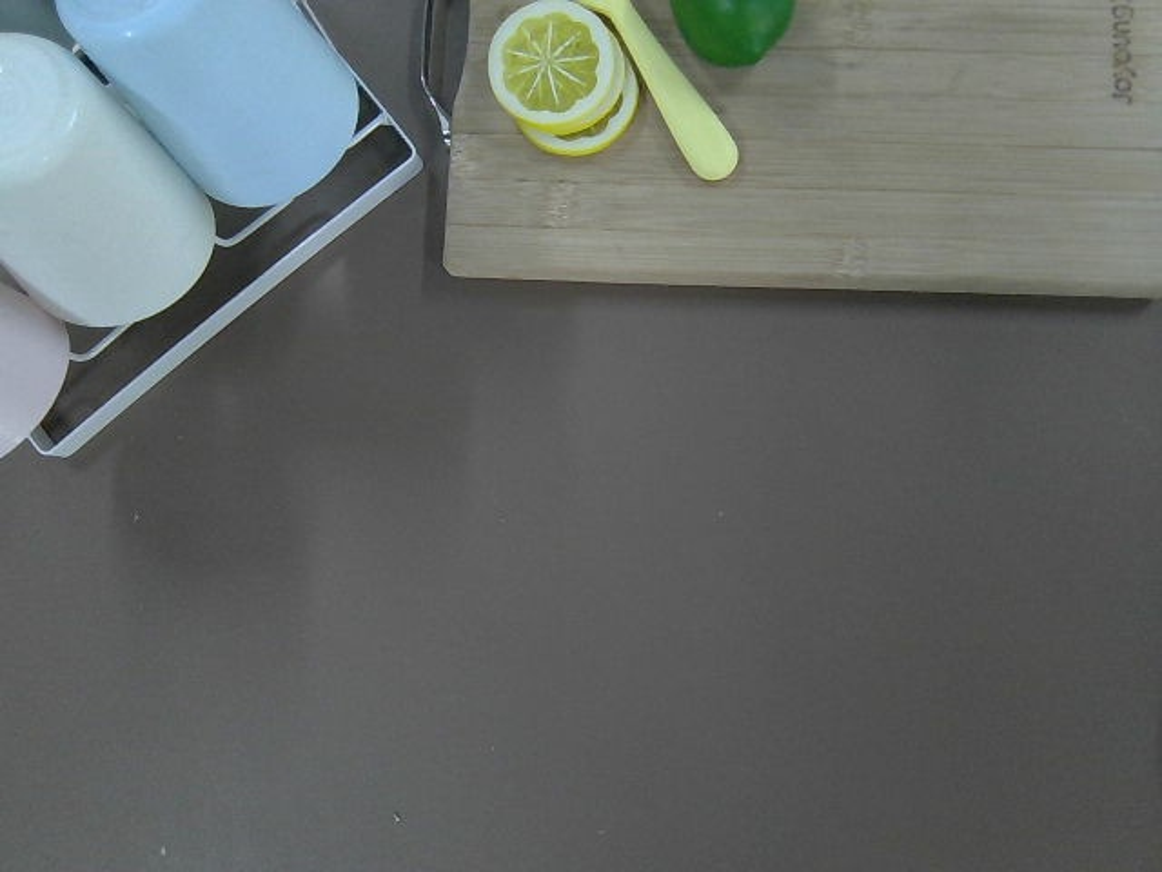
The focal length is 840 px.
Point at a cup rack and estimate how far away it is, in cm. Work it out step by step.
Position in the image: (260, 244)
Edges: (37, 449), (387, 111)
Size in pixels = √((387 - 37)² + (449 - 111)²) = 487 px
Actual size ≈ 23.4 cm
Distance = focal length × actual size / size in pixels = 840 × 23.4 / 487 = 40.4 cm
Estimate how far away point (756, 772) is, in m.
0.374
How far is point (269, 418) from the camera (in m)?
0.403
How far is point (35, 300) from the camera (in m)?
0.310
